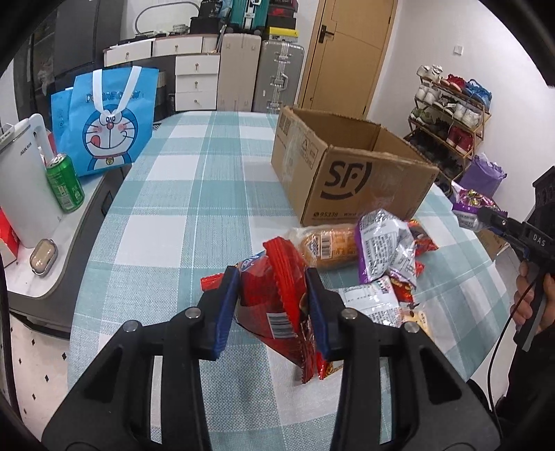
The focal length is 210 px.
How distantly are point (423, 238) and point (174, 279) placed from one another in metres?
0.391

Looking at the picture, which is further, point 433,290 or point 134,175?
point 134,175

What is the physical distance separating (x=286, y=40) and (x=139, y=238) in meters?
2.308

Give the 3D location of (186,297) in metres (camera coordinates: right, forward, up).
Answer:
(-0.096, 0.218, -0.092)

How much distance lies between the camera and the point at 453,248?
350mm

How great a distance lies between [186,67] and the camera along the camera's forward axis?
1605 mm

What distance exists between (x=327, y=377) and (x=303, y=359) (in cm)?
11.7

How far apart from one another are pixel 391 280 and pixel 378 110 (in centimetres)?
324.6

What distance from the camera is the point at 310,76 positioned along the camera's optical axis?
231.7cm

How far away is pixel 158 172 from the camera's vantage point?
0.372 meters

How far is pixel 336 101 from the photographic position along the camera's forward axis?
2616mm

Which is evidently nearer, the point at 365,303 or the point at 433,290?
the point at 365,303

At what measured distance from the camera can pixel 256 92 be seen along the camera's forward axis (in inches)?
76.72

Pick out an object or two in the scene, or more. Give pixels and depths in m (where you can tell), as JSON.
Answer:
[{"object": "checked tablecloth", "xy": [173, 208], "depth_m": 0.313}, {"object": "green can", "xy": [64, 182]}, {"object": "shoe rack", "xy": [444, 116]}, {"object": "white kettle", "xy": [24, 187]}, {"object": "blue Doraemon bag", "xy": [106, 121], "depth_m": 0.424}, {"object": "red snack bag", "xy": [274, 298], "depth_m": 0.097}]

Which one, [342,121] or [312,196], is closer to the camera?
[312,196]

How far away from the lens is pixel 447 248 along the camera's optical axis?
347mm

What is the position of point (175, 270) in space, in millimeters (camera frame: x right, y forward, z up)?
(-118, 240, -66)

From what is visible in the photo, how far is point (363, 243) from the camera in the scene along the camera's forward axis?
234mm
